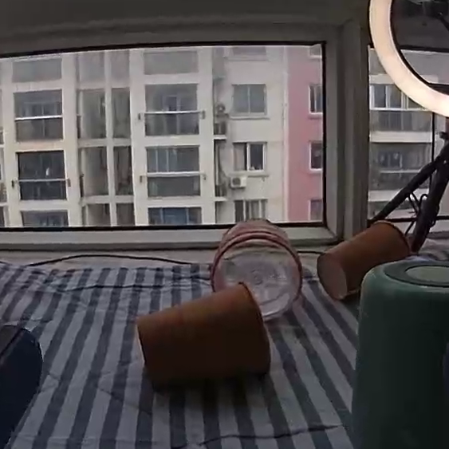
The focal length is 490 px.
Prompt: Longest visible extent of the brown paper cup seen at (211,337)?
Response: approximately 0.085 meters

